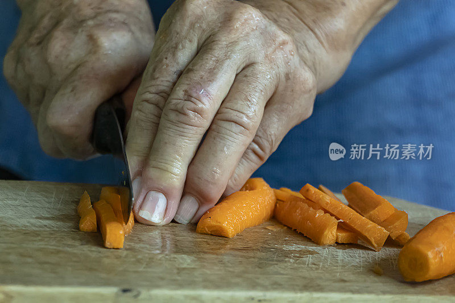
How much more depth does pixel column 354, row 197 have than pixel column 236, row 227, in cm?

4.2 centimeters, approximately.

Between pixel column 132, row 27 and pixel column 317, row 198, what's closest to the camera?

Pixel column 317, row 198 is closer.

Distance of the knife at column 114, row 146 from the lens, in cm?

29.7 centimeters or so.

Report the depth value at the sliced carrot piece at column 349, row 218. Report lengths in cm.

Looks like 28.0 centimeters.

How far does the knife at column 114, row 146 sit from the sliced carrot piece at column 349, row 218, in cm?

Approximately 11.6 centimeters.

